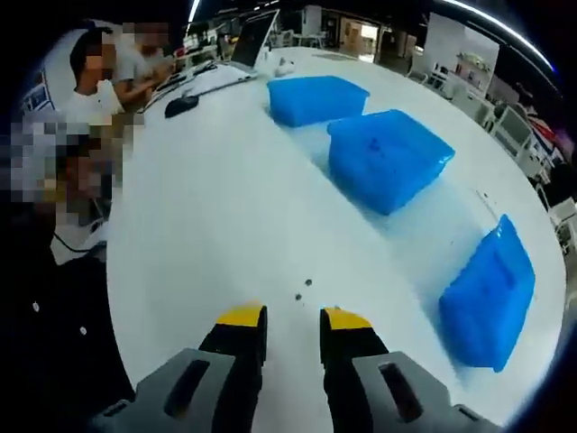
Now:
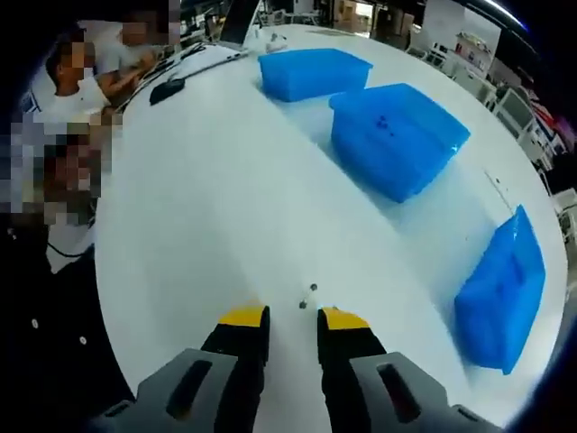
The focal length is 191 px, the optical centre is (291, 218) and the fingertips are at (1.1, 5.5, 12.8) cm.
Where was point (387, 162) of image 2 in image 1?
[376, 179]
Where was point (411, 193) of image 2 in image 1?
[397, 205]
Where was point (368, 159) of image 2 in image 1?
[359, 177]
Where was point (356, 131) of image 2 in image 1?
[350, 153]
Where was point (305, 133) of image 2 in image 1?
[305, 155]
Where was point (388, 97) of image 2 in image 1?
[380, 123]
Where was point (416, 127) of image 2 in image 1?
[404, 148]
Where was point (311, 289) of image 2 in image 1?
[306, 284]
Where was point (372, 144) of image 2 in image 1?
[364, 164]
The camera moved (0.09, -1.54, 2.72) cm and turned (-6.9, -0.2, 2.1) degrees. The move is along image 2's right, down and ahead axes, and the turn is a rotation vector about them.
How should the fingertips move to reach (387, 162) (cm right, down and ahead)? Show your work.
Same point in image 1: (376, 179)
Lens distortion: too large to triangulate
Depth by eye ≈ 14.5 cm
Right of the camera ≈ 8.2 cm
Down from the camera ≈ -4.8 cm
Offset = (right, down, depth) - fingertips = (8.2, -4.8, 14.5) - (1.1, 5.5, 12.8) = (7.1, -10.3, 1.7) cm
Between the fingers? no
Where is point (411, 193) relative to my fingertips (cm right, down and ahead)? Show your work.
Same point in image 1: (397, 205)
Lens distortion: too large to triangulate
Depth by eye ≈ 14.9 cm
Right of the camera ≈ 10.9 cm
Down from the camera ≈ -2.3 cm
Offset = (right, down, depth) - fingertips = (10.9, -2.3, 14.9) - (1.1, 5.5, 12.8) = (9.8, -7.8, 2.1) cm
Between the fingers? no
